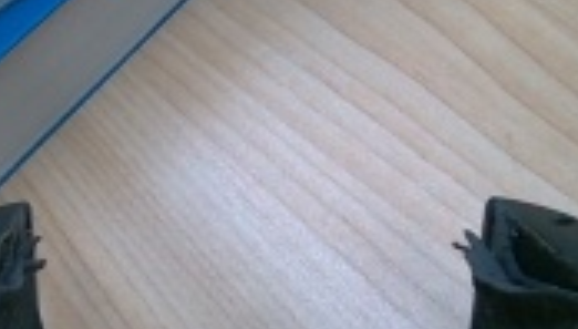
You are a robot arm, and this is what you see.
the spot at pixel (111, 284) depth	12.7 cm
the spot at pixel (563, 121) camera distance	16.5 cm
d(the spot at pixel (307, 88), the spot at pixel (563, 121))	5.6 cm
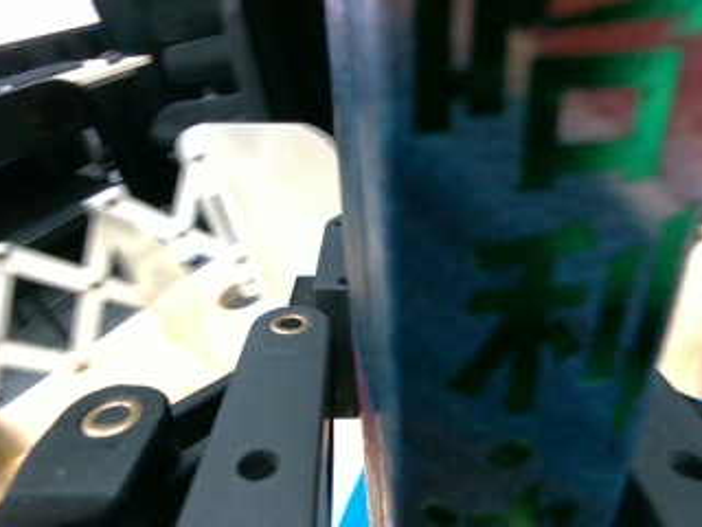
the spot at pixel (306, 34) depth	136.7 cm
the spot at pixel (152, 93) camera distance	203.4 cm
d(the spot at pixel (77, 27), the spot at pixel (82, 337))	188.1 cm
